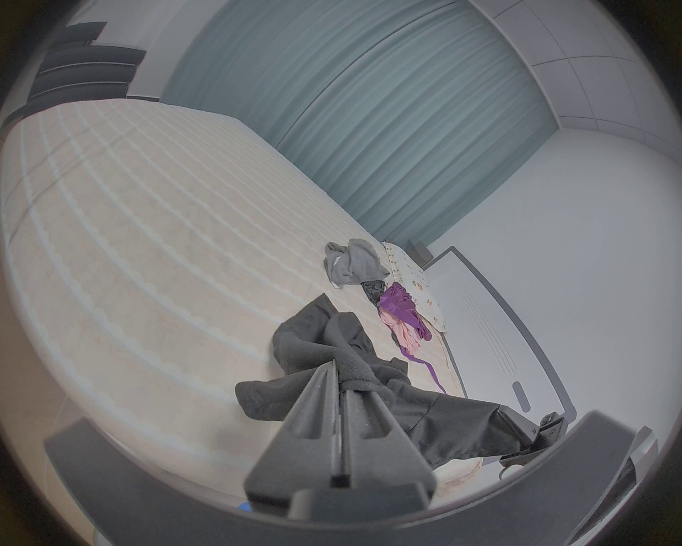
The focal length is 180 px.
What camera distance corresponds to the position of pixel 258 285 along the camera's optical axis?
0.34m

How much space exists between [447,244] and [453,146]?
89.4 cm

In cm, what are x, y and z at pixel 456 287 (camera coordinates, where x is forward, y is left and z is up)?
(118.0, -83.2, -10.0)

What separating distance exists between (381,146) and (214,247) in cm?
154.1

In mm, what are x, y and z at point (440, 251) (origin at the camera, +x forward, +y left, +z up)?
(1597, -938, 202)

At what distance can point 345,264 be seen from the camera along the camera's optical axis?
1.806ft

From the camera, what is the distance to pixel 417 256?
1658mm

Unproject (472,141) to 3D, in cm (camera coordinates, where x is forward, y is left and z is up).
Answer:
(119.6, -118.2, 117.5)

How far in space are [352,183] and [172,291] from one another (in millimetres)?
1582

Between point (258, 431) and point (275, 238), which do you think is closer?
point (258, 431)

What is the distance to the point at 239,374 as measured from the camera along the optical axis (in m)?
0.21

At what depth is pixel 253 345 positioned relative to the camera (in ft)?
0.85

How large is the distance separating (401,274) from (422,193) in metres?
0.94

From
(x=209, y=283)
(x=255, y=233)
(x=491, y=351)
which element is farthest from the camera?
(x=491, y=351)

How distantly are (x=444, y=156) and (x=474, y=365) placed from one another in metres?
1.61

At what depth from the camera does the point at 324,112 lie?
1.19 metres

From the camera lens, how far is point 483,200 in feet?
4.81

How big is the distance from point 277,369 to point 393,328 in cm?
46.0

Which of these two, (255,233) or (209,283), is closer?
(209,283)

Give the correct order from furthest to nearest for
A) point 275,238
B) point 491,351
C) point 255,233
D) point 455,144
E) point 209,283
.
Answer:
1. point 455,144
2. point 491,351
3. point 275,238
4. point 255,233
5. point 209,283

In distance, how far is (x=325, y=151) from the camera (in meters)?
1.38

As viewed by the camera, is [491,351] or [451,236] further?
[451,236]

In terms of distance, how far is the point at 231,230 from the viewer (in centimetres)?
36.7
